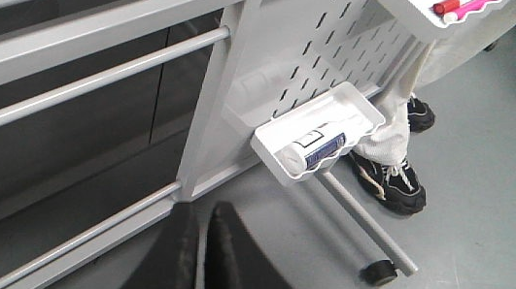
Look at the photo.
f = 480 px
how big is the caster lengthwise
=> 7.7cm
